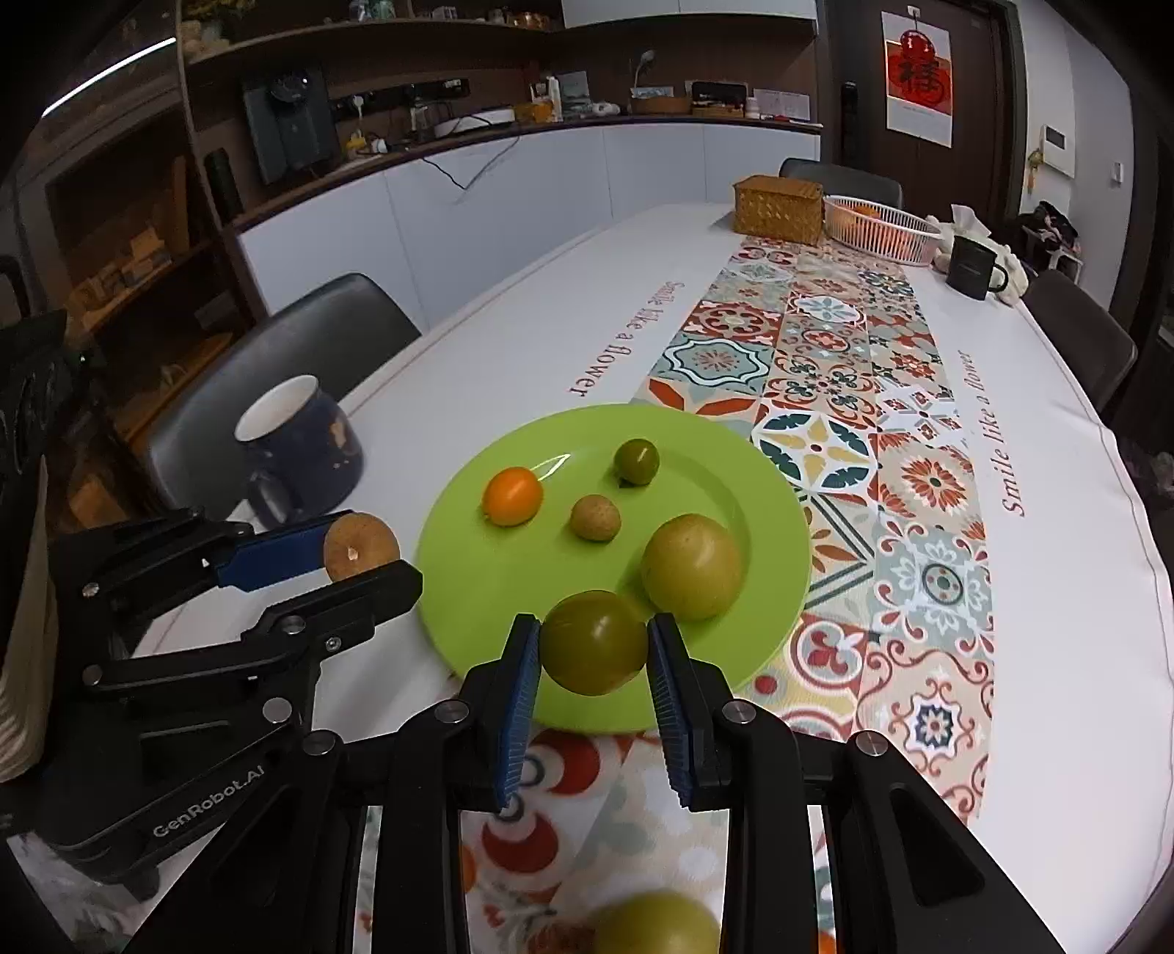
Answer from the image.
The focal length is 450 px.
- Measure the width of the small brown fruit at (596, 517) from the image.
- 2.9 cm
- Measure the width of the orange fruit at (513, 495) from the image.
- 3.6 cm
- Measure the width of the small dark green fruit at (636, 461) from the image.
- 2.8 cm
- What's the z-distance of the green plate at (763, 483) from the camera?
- 25.4 cm
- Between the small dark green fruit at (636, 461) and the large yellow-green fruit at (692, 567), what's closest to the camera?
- the large yellow-green fruit
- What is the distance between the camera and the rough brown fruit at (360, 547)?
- 13.6 cm
